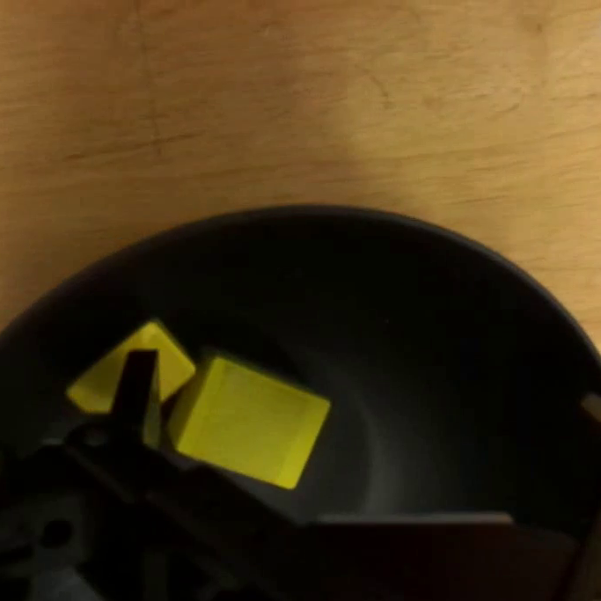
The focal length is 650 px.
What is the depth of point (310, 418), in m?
0.182
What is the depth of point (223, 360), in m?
0.172
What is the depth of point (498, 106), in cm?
19.4
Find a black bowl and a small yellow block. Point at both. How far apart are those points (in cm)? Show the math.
Black bowl: pixel (359, 300), depth ~ 17.6 cm
Small yellow block: pixel (245, 421), depth ~ 17.7 cm
Offset in the image plane ~ 4.5 cm
Depth offset = 17.7 - 17.6 = 0.1 cm
Distance = sqrt(offset in the image plane**2 + depth offset**2) = sqrt(4.5**2 + 0.1**2) = 4.5 cm
